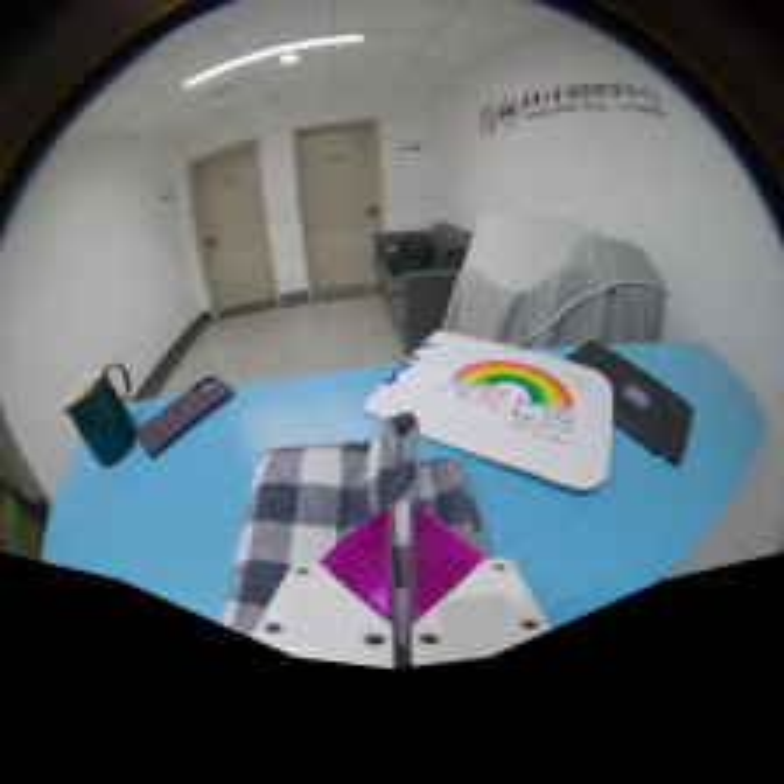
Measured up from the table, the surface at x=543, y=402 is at 15 millimetres.
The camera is 242 millimetres above the table.
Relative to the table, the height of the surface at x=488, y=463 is 0 millimetres.
